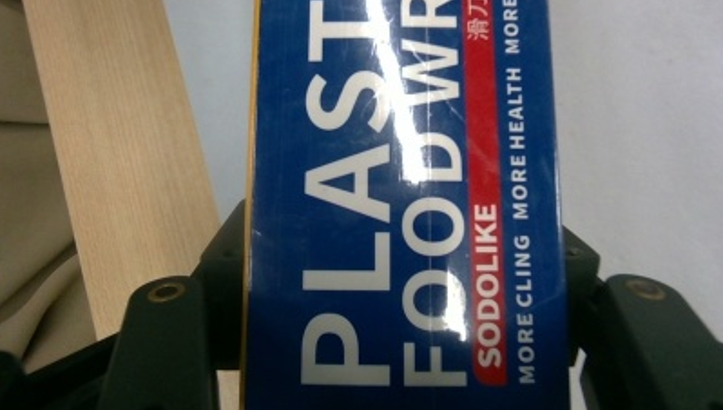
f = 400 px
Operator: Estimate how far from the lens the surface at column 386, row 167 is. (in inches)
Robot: 3.0in
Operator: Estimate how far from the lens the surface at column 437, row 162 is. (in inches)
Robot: 3.0in
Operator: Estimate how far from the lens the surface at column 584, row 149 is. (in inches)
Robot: 5.7in
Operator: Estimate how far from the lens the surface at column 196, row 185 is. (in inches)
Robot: 6.7in
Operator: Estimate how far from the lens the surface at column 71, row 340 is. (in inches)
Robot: 7.0in
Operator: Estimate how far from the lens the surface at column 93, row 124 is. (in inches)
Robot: 7.0in
